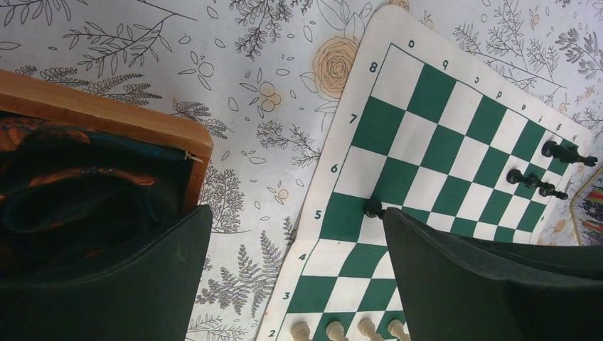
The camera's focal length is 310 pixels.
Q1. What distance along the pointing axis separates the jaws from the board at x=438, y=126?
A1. 10.9 cm

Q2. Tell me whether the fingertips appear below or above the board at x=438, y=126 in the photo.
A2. below

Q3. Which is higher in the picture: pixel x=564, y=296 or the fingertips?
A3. the fingertips

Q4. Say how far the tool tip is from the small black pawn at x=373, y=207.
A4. 11.0 cm

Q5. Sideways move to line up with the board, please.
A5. 11.3 cm right

